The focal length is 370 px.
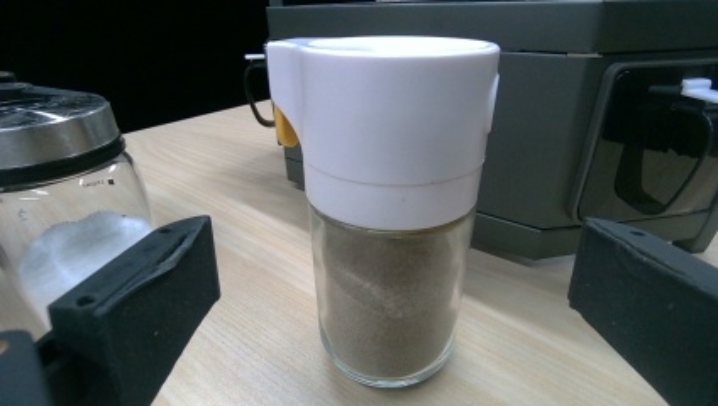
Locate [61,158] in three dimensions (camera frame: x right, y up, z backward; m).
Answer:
(-0.117, 0.018, -0.144)

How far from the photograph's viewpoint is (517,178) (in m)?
0.20

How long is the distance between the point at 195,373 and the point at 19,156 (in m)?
0.11

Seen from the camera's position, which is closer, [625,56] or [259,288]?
[625,56]

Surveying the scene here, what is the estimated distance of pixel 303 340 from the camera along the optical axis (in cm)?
17.3

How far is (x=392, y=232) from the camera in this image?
110 millimetres

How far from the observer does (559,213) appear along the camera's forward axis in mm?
194

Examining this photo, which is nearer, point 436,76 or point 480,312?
point 436,76

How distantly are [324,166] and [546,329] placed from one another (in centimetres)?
14.4

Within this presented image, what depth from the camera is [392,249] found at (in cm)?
11.3

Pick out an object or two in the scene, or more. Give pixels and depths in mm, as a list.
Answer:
- dark grey angular tray (549,127): 178 mm

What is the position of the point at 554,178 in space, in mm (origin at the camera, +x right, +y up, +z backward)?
(99, 12, -186)

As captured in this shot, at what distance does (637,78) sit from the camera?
0.531ft

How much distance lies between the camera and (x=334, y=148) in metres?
0.10

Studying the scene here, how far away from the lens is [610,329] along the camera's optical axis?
8.1 cm

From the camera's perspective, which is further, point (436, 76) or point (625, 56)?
point (625, 56)

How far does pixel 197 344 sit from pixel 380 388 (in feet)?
0.28

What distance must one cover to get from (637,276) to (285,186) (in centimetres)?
27.6
